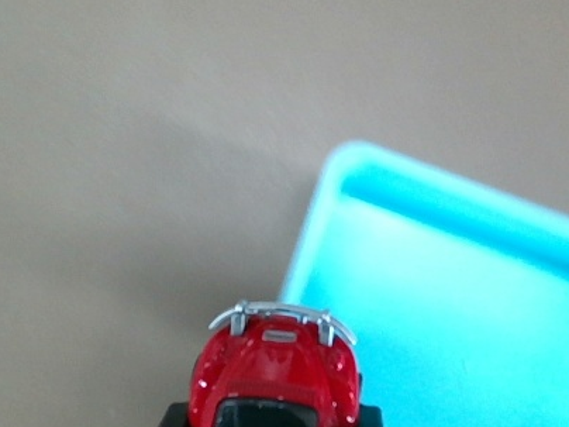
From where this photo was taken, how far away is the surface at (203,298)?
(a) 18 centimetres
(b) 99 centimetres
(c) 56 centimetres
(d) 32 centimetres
d
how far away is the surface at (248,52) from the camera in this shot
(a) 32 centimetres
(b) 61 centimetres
a
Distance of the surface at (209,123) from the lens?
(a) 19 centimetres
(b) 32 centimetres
b
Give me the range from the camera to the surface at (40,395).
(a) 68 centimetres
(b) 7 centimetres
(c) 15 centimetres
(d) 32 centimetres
d
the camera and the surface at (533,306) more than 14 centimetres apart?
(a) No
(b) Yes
b
